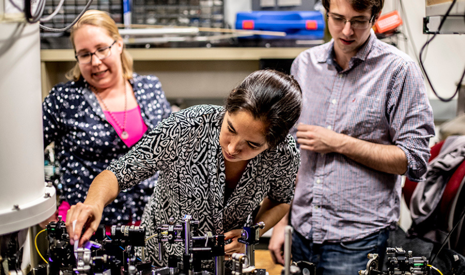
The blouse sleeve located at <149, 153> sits 1.94 meters from the camera.
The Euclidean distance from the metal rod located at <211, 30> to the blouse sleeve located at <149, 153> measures 1.40 meters.
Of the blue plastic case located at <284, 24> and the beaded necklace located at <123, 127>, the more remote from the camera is the blue plastic case.
